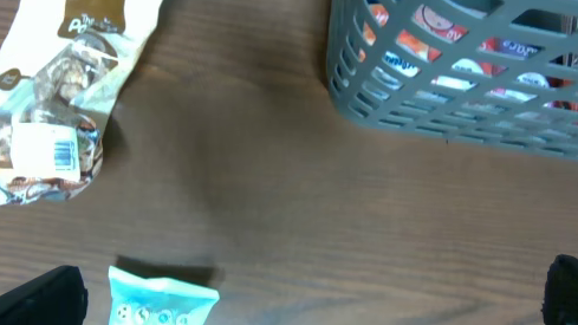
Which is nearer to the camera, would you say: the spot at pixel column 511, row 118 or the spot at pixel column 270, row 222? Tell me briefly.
The spot at pixel column 511, row 118, by the look of it.
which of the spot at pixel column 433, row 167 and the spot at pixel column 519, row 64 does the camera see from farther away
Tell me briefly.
The farther one is the spot at pixel column 433, row 167.
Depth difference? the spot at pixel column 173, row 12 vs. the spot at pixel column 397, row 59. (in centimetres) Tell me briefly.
Roughly 13.3 cm farther from the camera.
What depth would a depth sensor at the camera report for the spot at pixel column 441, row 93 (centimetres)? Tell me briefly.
I'd estimate 24.4 cm.
